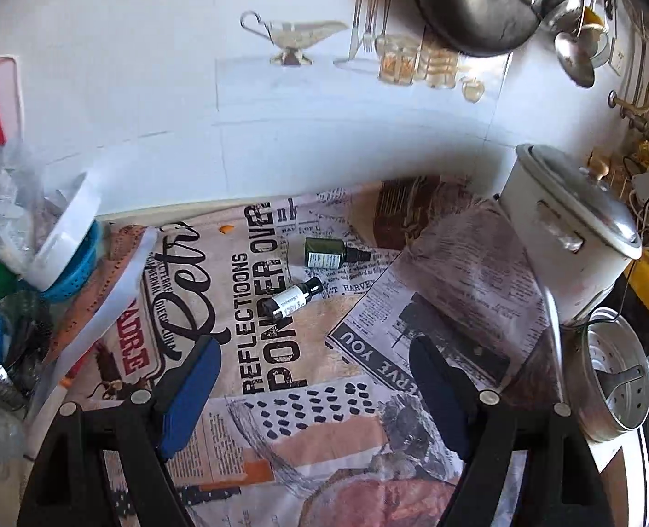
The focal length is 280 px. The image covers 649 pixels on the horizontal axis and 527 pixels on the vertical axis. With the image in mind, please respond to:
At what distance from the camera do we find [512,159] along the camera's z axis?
431 millimetres

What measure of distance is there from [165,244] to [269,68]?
0.975 ft

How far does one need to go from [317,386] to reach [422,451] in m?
0.132

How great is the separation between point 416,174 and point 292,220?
216 millimetres

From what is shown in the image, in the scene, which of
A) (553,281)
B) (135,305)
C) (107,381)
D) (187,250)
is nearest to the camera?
(107,381)

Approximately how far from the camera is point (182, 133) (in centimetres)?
31.7

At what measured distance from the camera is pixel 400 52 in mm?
285

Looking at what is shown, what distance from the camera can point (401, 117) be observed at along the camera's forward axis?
0.359 m

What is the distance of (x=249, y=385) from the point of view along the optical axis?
266 millimetres

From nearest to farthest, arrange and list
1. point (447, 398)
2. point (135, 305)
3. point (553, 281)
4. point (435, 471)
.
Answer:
point (447, 398) → point (435, 471) → point (553, 281) → point (135, 305)

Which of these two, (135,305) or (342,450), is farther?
(135,305)

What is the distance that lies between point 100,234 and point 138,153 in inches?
5.99

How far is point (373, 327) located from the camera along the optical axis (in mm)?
326

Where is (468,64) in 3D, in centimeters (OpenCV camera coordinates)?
(21.3, -29.0, 29.8)

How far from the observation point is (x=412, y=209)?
18.23 inches

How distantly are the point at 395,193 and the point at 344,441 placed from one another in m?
0.368

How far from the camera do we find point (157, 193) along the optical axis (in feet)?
1.218

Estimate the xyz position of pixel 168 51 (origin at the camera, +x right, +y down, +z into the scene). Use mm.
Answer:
(-185, -257, 230)

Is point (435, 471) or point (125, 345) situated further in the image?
point (125, 345)

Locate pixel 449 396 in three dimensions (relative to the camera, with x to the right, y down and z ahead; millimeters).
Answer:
(40, 42, 76)

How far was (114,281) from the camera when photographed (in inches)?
11.81

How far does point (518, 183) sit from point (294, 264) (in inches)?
12.87

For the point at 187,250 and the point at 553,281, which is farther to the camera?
the point at 187,250
